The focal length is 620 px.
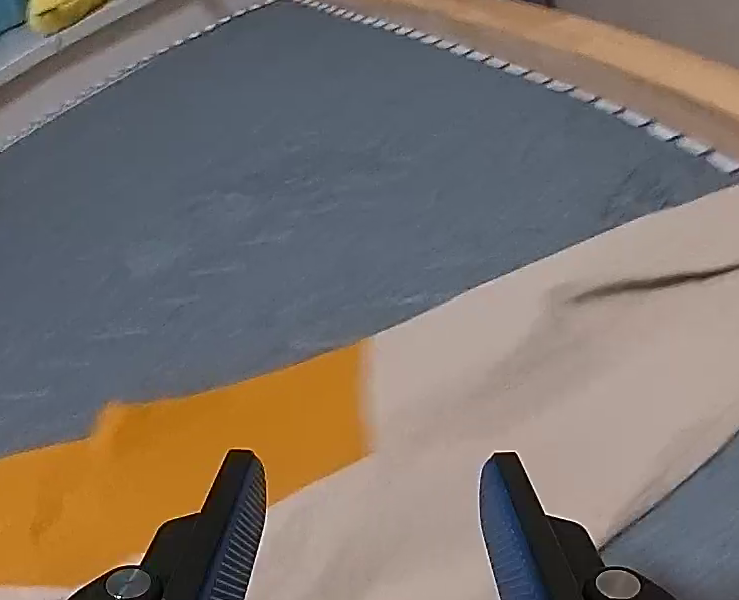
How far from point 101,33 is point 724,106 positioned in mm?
1024

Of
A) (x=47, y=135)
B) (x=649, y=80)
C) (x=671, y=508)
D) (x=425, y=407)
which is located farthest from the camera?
(x=47, y=135)

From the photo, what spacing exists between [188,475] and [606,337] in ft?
0.816

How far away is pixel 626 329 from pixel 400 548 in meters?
0.172

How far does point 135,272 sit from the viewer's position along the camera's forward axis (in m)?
0.544

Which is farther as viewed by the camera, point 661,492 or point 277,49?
point 277,49

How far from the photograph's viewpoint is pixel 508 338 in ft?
1.125

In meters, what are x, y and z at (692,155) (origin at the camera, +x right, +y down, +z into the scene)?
(0.256, -0.114, 0.433)

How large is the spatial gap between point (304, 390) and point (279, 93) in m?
0.505

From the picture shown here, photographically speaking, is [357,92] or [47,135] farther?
[47,135]

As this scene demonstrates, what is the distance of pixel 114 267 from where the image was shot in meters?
0.562

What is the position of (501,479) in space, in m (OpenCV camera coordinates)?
(0.024, 0.032, 0.105)

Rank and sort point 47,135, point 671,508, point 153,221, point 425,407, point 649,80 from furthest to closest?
point 47,135, point 153,221, point 649,80, point 425,407, point 671,508

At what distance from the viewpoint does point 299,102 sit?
2.309 feet

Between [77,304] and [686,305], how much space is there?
50.7cm

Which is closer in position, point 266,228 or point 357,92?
point 266,228

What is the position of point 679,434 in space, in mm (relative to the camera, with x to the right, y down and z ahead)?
(156, 68, 279)

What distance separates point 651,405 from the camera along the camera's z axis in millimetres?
293

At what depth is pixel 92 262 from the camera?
0.586m

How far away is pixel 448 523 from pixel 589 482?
0.233ft

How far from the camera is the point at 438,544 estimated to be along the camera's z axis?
0.897 ft

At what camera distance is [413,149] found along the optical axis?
0.556 metres

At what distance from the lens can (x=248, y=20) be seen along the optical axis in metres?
1.048
